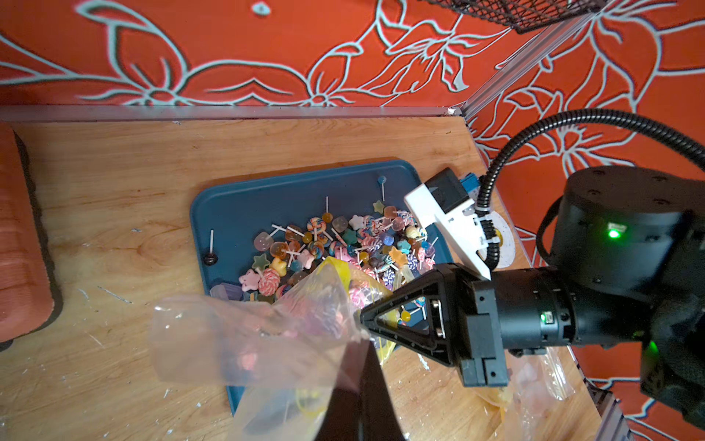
Question: Would you say the spot at [561, 26] is behind the spot at [66, 258], depth-wise, from the camera's view? Yes or no?
Answer: yes

Question: Is it the case that the spot at [444, 153] lies farther from the camera than the spot at [483, 131]? Yes or no?
Answer: no

Question: Identify the one closer to the camera: the spot at [574, 154] or the spot at [477, 197].
Answer: the spot at [477, 197]

Question: Work out how far the spot at [615, 207] is from the camera's viewpoint.
Answer: 5.9 in

